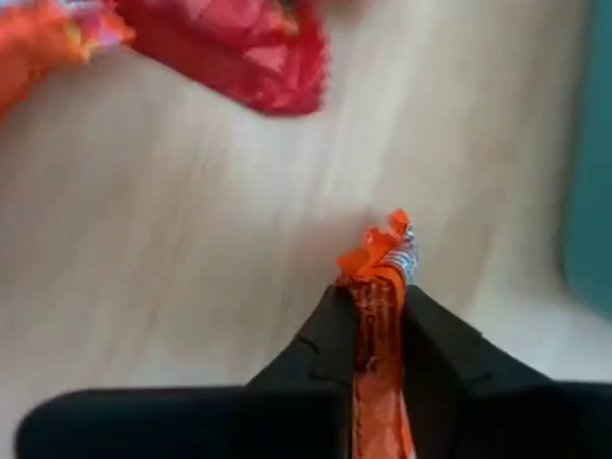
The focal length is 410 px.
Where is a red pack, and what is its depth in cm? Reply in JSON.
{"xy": [244, 45], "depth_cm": 9.3}
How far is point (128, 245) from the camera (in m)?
0.098
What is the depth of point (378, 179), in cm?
12.1
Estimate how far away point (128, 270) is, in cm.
9.9
